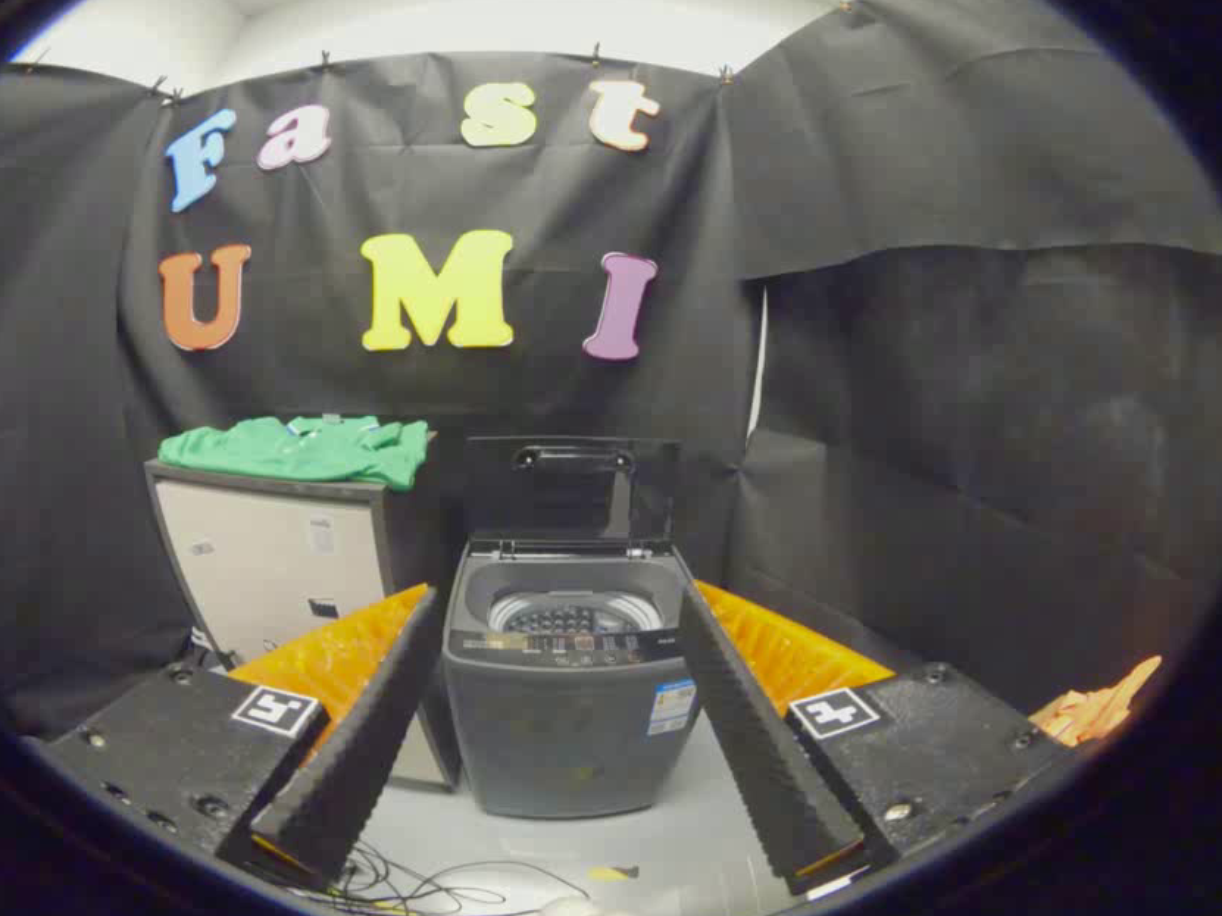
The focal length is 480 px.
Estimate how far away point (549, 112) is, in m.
1.01
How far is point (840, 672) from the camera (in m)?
0.08
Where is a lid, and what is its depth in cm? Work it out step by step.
Position in the image: (561, 488)
Edges: (467, 488), (673, 491)
Size in pixels = √((673 - 467)² + (491 - 488)²) = 206 px
Real size ≈ 35.3 cm
Distance from the camera = focal length · real size / size in pixels = 480 · 35.3 / 206 = 82.3 cm
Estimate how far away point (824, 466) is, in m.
0.87
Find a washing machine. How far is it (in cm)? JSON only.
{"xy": [566, 672], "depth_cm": 50.3}
